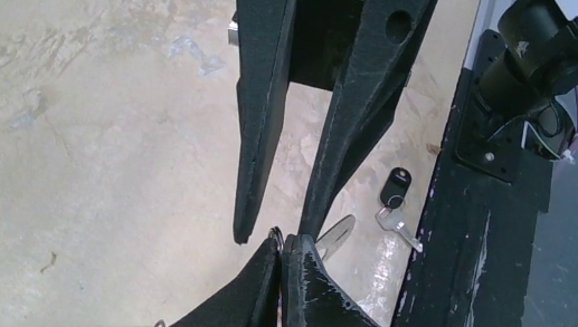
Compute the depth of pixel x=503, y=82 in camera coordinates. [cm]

It's about 46.7 centimeters away.

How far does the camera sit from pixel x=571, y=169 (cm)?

The camera is 50.7 centimeters from pixel x=571, y=169.

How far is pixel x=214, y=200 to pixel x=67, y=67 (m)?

Around 0.184 meters, point to point.

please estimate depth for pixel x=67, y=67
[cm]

Maybe 44.8 centimeters.

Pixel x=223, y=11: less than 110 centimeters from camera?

yes

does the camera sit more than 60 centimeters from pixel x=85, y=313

no

